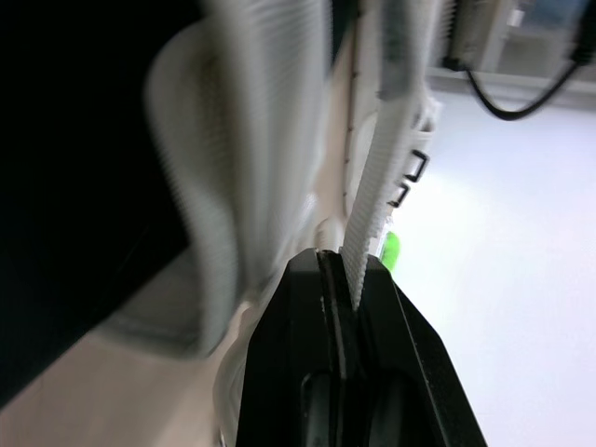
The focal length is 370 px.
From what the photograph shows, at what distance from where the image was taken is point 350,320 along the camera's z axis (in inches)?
2.53

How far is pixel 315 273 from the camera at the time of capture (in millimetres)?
69

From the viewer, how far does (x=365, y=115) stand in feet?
1.073

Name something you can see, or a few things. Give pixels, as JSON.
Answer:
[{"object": "white strap", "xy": [380, 177]}]

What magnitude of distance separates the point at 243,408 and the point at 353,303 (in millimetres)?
25

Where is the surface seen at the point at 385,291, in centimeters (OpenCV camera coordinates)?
(1.6, 1.1, 6.6)

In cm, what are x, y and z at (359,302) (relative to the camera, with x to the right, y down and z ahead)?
(1.1, 1.3, 6.5)

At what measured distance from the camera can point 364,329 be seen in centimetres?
6.2

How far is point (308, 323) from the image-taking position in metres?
0.061

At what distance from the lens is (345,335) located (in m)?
0.063

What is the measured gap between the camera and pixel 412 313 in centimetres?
6.5

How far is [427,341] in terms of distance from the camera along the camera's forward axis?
0.062m
